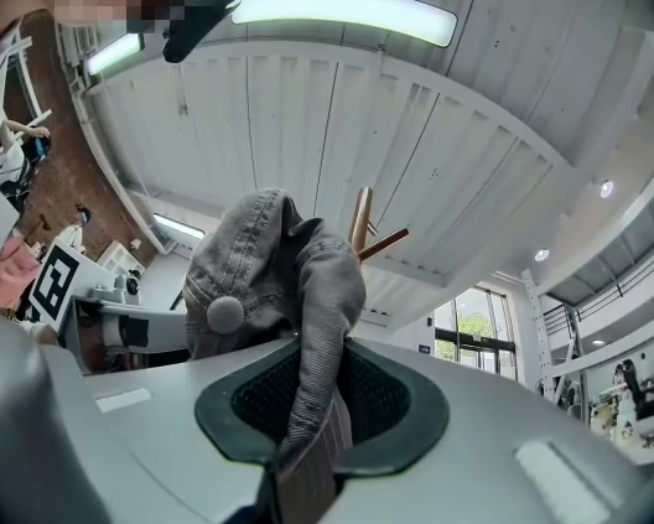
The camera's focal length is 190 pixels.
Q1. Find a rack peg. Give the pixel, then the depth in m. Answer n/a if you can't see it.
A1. column 363, row 226, 0.3 m

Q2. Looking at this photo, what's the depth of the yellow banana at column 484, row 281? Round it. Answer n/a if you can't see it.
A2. n/a

